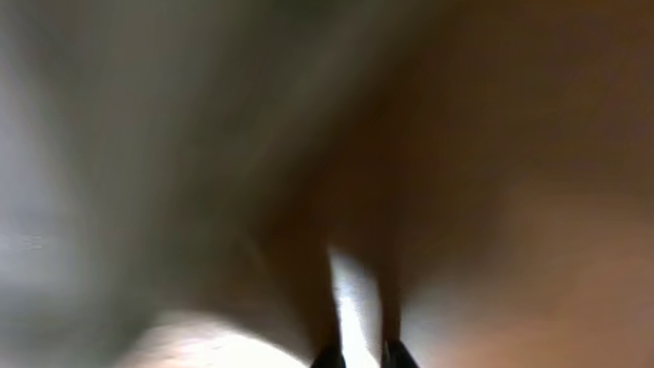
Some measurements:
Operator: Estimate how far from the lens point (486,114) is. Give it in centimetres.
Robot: 7.8
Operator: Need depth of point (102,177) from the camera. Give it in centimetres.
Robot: 8.0
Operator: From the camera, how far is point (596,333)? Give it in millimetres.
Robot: 97
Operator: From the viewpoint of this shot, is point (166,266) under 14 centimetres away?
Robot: yep
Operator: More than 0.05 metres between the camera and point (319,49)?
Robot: yep
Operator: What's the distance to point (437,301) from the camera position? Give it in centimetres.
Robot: 9.2
